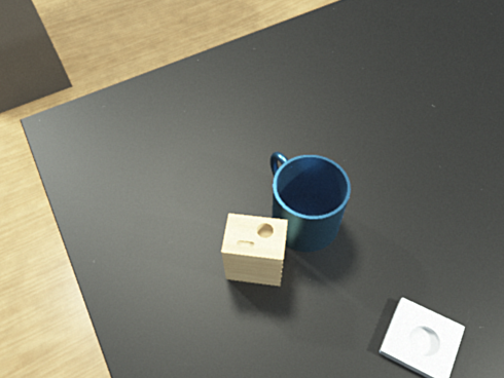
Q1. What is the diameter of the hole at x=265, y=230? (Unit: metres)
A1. 0.02

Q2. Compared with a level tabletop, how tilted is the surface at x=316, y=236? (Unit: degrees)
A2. 90

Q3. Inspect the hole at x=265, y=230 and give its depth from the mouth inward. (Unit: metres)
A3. 0.01

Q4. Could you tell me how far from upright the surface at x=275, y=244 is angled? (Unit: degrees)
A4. 90

